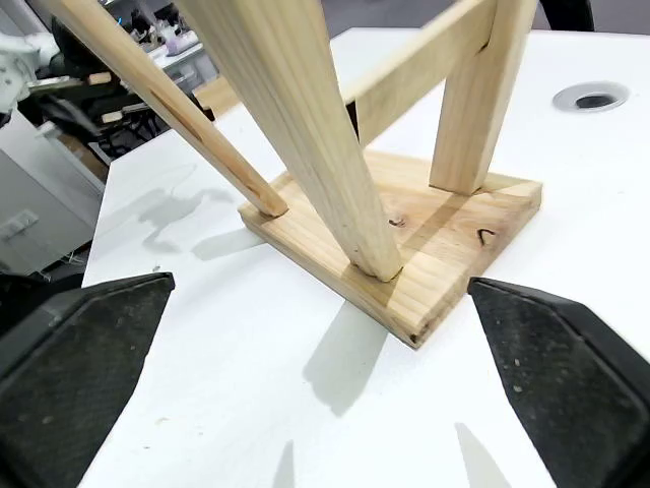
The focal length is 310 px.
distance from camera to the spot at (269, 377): 20.5 cm
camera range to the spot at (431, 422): 15.4 cm
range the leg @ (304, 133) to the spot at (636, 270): 19.9 cm
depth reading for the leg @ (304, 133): 11.3 cm
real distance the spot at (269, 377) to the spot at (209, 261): 16.5 cm
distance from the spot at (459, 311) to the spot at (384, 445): 9.0 cm
